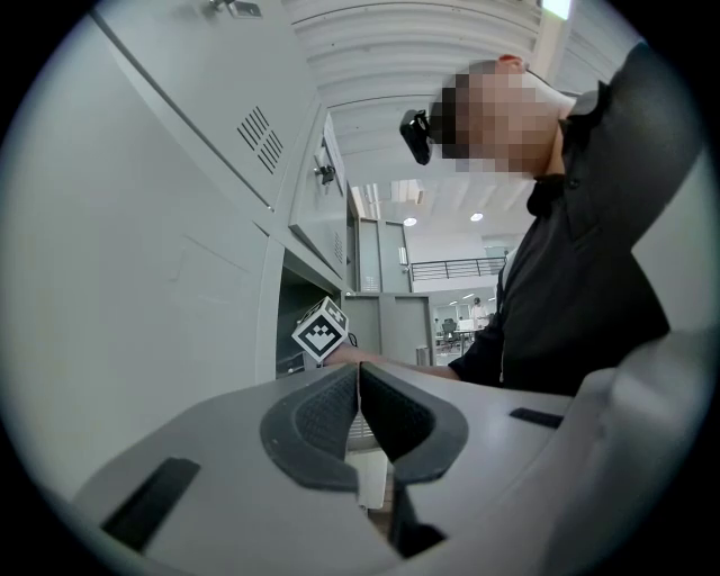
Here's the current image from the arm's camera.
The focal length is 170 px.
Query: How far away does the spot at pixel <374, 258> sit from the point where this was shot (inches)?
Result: Approx. 31.2 in
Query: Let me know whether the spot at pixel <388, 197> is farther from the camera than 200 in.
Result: No
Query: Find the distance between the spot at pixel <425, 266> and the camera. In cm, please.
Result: Approx. 583.6 cm
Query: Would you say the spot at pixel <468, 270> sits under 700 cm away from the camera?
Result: Yes
